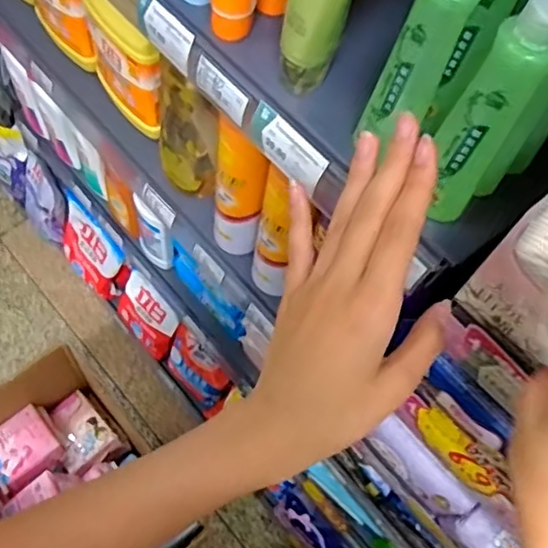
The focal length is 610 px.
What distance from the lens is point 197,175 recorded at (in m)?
0.783

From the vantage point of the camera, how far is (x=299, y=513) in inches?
46.22

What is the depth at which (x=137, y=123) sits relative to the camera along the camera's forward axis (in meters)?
0.836

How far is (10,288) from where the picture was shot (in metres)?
1.561

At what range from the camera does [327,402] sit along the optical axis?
301 mm

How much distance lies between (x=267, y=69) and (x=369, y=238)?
0.825 ft

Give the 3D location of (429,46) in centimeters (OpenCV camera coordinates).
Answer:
(8.2, -12.3, 37.6)

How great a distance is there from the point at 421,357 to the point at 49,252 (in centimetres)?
145.8

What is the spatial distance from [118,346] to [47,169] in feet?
1.620

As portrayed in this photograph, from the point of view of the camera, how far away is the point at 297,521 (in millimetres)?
1194

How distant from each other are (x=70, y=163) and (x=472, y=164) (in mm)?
947

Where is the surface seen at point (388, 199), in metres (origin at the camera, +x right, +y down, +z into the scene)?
(0.052, -0.033, 0.313)

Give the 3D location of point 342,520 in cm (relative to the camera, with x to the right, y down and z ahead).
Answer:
(11.7, 44.6, 108.9)

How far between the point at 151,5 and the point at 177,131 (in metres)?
0.229

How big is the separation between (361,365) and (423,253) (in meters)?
0.180

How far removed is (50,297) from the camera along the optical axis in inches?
62.09

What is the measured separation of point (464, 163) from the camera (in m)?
0.401

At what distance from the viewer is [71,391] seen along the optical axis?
99.9 centimetres
